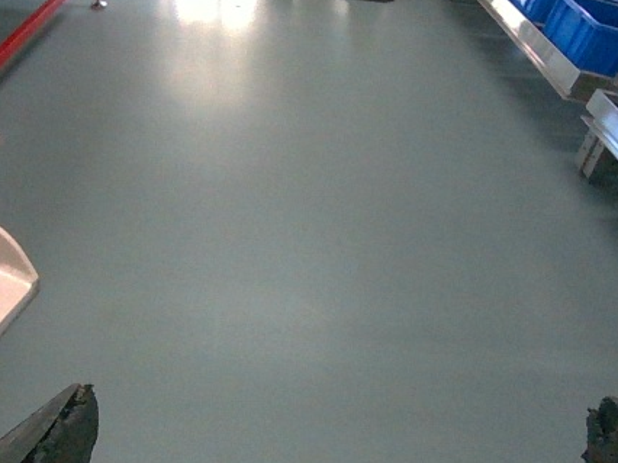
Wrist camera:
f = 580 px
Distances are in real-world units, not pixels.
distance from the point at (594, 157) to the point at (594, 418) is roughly 2.3 m
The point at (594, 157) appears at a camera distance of 2.2 m.
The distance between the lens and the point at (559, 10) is 2.3 m.
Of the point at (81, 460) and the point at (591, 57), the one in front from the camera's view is the point at (81, 460).
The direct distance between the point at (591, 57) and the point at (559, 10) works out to 0.3 m.
